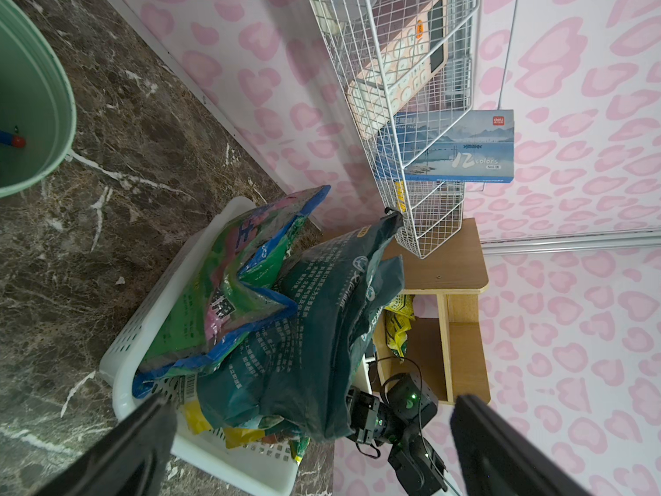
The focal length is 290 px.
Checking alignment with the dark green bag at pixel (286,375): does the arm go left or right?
left
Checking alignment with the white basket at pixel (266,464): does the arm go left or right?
left
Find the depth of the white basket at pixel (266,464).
approx. 0.422 m
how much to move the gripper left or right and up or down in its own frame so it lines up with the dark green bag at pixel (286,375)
left 0.024 m, down 0.124 m
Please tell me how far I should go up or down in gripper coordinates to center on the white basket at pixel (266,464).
down 0.369 m
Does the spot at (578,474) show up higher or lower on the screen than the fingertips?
lower
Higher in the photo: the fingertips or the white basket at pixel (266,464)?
the fingertips
